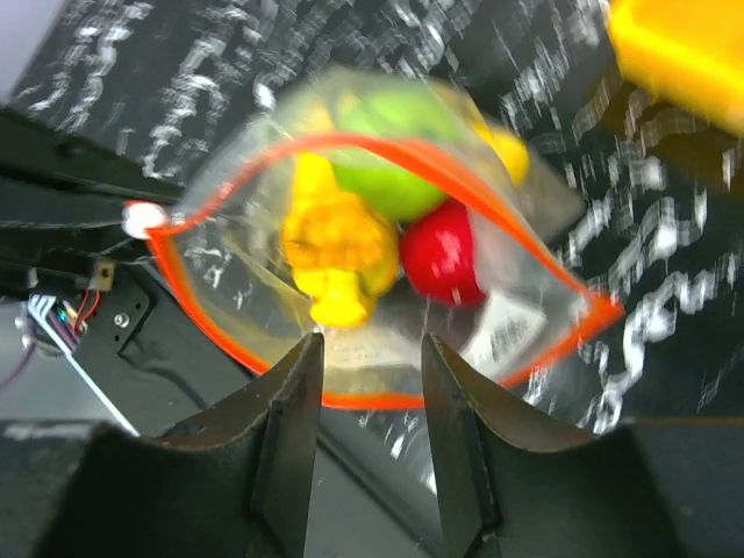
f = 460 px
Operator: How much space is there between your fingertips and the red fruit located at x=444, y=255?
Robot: 15.8 cm.
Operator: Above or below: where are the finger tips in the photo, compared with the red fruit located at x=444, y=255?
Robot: Below.
